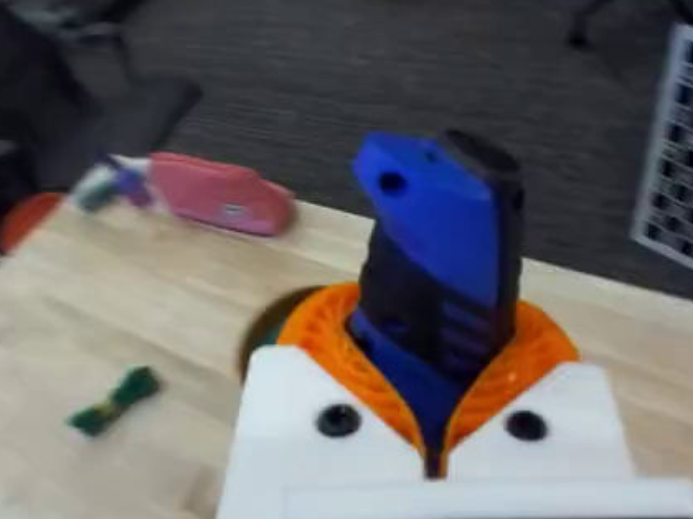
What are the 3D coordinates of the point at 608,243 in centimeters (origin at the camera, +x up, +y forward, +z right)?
(5.0, 174.9, 79.0)

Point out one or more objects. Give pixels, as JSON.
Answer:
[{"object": "blue screwdriver", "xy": [436, 216]}]

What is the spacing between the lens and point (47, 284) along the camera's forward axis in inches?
36.55

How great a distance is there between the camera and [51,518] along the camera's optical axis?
67.5cm

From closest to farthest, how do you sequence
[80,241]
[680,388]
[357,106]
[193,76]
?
[680,388]
[80,241]
[357,106]
[193,76]

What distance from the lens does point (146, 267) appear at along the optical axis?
888mm

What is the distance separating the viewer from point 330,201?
7.286ft

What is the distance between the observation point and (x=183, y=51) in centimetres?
325.2

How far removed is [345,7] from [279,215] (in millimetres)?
2542

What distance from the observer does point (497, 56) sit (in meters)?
2.454

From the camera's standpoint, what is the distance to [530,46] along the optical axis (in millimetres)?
2437

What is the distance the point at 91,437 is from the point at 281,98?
2.211 meters

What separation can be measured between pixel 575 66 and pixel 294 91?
1210 millimetres

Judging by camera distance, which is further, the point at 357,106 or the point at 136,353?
the point at 357,106

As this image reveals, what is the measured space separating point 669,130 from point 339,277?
1162 mm

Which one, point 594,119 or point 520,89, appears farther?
point 520,89

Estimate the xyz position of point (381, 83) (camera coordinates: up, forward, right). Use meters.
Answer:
(0.759, 2.588, 0.154)

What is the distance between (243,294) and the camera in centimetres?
79.8
